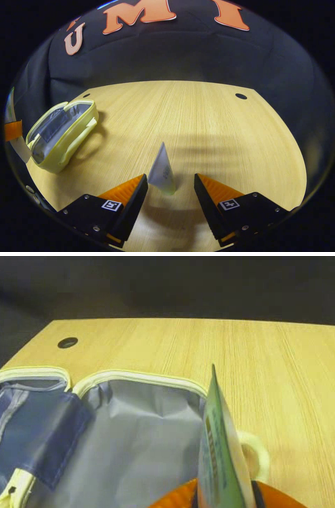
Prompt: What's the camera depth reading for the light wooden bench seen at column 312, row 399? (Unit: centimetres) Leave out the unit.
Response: 42.8

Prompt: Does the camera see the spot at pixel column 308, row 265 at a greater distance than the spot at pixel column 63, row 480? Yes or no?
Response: yes

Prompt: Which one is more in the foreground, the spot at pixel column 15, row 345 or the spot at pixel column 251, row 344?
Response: spot at pixel column 251, row 344

